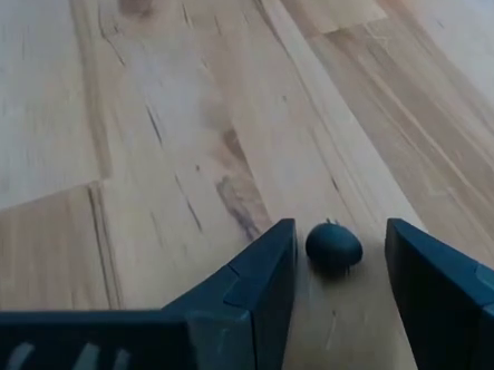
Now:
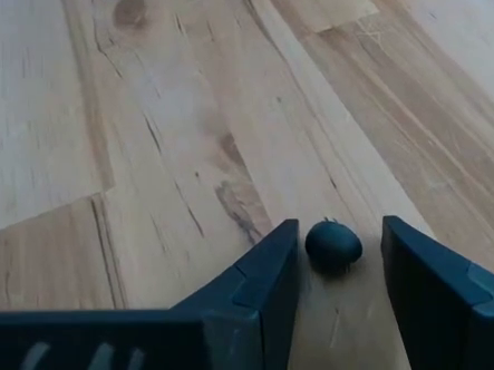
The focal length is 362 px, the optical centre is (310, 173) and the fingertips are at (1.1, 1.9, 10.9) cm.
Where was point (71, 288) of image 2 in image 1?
[64, 276]
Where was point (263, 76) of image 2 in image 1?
[269, 73]
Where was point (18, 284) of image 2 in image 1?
[8, 269]
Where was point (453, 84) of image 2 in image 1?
[457, 92]
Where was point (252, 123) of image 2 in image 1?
[256, 119]
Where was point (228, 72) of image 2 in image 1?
[233, 67]
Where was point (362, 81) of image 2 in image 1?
[367, 84]
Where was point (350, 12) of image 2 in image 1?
[358, 16]
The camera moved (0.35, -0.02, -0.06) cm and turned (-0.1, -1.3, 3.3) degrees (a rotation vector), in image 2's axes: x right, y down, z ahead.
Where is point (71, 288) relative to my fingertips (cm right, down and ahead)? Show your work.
In image 1: (64, 276)
Lens distortion: small
Corrected for the turn = (64, 276) rotated by (0.1, 1.3, -3.3) degrees = (82, 287)
Parallax in x = 82 − 71 = 11 px
Pixels from centre = 82 − 310 = -228 px
Depth = (focal length × move right − pixels from centre × move ahead) ÷ parallax = (362 × 0.35 − (-228) × (-0.06)) ÷ 11 = (126.7 − 13.68) ÷ 11 = 113.02 ÷ 11 = 10.3 cm
Right of the camera = (x − centre x) × depth ÷ focal length = (71 − 310) × 10.3 ÷ 362 = -6.8 cm
Down from the camera = (y − centre y) × depth ÷ focal length = (288 − 173) × 10.3 ÷ 362 = 3.3 cm
From the fingertips = (right, down, depth) − fingertips = (-6.8, 3.3, 10.3) − (1.1, 1.9, 10.9) = (-7.9, 1.4, -0.6) cm
Between the fingers? no
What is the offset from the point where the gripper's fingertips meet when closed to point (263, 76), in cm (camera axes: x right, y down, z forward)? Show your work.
In image 1: (269, 73)
Lens distortion: small
Corrected for the turn = (269, 73) rotated by (0.1, 1.3, -3.3) degrees = (272, 75)
Parallax in x = 272 − 263 = 9 px, too small to triangulate
Estimated depth ≈ 14.9 cm
Right of the camera = (x − centre x) × depth ÷ focal length = (263 − 310) × 14.9 ÷ 362 = -1.9 cm
Down from the camera = (y − centre y) × depth ÷ focal length = (76 − 173) × 14.9 ÷ 362 = -4.0 cm
From the fingertips = (right, down, depth) − fingertips = (-1.9, -4.0, 14.9) − (1.1, 1.9, 10.9) = (-3.0, -5.9, 4.0) cm
Between the fingers? no
